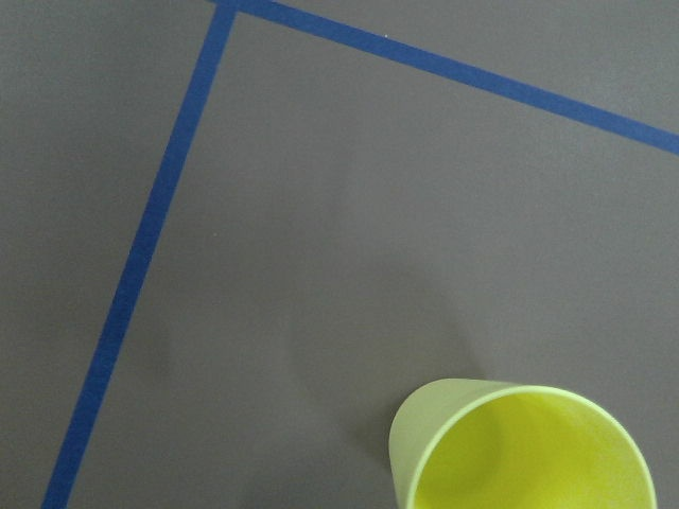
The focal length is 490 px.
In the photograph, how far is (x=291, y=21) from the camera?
0.237m

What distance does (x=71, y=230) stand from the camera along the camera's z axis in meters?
0.218

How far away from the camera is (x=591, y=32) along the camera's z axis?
0.252 m

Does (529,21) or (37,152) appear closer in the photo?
(37,152)

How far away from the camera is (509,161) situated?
241mm

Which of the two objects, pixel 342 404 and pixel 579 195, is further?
pixel 579 195

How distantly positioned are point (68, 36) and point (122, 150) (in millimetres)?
60

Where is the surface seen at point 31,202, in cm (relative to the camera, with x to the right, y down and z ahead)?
(-13.7, -2.5, 21.8)

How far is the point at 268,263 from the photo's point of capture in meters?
0.225

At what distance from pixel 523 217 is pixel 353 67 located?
0.110 metres

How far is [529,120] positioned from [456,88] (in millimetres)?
40

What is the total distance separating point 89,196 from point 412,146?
0.150 m

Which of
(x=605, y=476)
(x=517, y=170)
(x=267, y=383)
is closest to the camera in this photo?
(x=605, y=476)

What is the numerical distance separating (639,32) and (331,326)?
219 millimetres

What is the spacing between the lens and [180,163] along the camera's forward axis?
0.225 meters

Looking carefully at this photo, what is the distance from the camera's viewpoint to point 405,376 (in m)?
0.225

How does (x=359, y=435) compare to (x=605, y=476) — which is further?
(x=359, y=435)

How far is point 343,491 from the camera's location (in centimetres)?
21.8

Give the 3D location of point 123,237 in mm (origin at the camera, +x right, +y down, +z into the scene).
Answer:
(-97, -9, 220)

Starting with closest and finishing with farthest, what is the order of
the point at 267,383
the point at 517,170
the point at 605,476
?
the point at 605,476 → the point at 267,383 → the point at 517,170

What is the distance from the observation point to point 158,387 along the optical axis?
0.215m

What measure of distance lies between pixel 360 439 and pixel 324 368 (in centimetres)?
3.5

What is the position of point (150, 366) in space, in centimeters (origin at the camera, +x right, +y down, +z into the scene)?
(-8.3, 4.8, 21.6)
